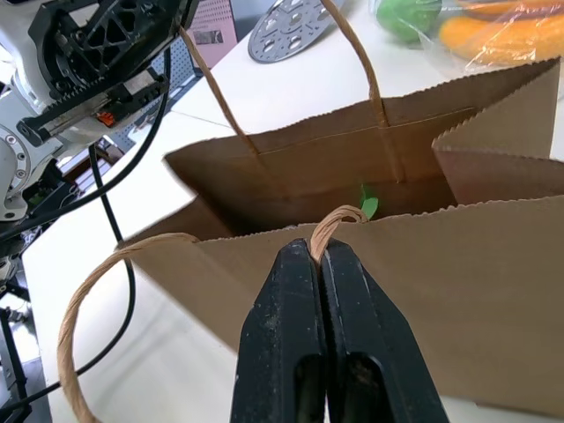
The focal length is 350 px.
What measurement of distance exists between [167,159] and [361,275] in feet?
0.63

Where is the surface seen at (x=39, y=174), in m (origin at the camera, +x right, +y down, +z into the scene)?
(-0.152, -0.023, 0.218)

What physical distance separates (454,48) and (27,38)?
378 millimetres

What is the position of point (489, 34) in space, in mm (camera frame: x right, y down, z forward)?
(210, -175, 342)

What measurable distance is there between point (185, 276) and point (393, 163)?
130 millimetres

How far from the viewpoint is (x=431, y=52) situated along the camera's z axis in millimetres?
391

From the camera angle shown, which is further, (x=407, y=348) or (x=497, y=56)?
(x=497, y=56)

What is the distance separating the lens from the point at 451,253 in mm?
109

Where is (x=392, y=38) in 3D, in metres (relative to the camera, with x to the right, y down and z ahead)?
(0.150, -0.226, 0.451)

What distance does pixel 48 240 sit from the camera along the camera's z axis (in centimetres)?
57.2

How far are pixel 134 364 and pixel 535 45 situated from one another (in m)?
0.47

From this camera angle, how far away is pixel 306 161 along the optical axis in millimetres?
217

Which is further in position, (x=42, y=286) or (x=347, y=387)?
(x=42, y=286)

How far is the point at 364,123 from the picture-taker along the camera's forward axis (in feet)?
0.61

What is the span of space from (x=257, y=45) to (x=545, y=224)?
60.6 centimetres

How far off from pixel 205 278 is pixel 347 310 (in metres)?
0.12

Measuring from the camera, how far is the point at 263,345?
0.198 feet

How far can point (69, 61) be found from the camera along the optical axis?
16.2 centimetres

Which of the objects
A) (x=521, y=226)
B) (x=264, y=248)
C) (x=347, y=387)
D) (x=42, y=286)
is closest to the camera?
(x=347, y=387)

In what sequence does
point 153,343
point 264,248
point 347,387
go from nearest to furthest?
point 347,387
point 264,248
point 153,343

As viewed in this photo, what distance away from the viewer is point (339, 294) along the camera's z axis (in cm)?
6.9

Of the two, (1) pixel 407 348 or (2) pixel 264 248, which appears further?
(2) pixel 264 248

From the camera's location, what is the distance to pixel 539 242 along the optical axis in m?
0.10
